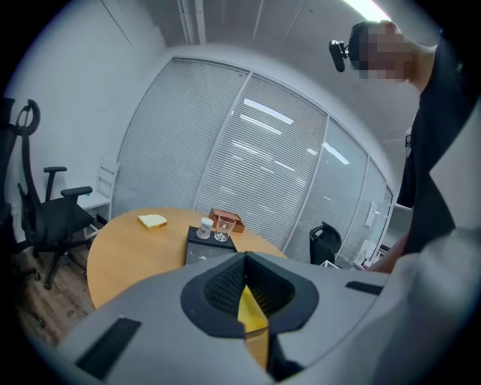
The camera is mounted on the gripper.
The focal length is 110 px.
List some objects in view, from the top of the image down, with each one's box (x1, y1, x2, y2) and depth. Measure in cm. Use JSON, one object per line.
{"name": "brown box", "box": [209, 208, 245, 233], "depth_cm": 84.5}
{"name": "clear glass cup", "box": [214, 216, 236, 242], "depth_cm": 45.9}
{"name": "black office chair", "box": [309, 222, 342, 265], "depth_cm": 70.6}
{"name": "black tray", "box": [185, 226, 237, 265], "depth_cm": 37.2}

